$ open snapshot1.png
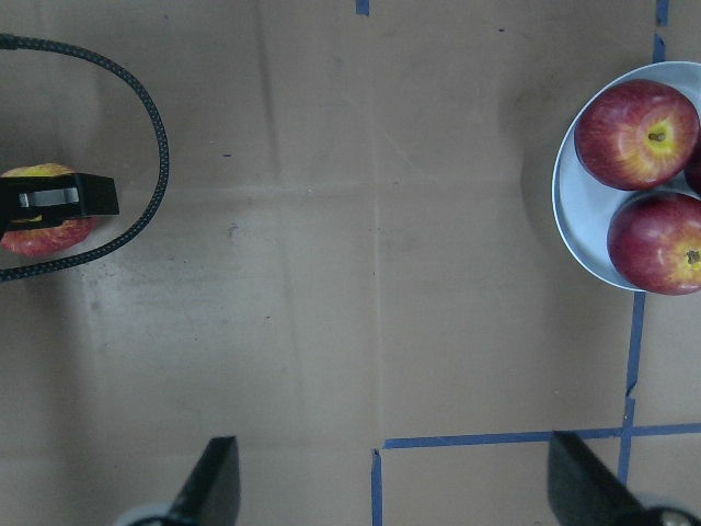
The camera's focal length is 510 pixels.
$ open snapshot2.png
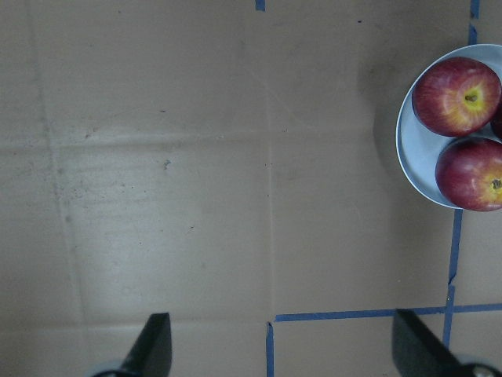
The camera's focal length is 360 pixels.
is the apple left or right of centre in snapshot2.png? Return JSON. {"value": "right"}
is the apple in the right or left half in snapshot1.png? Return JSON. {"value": "right"}
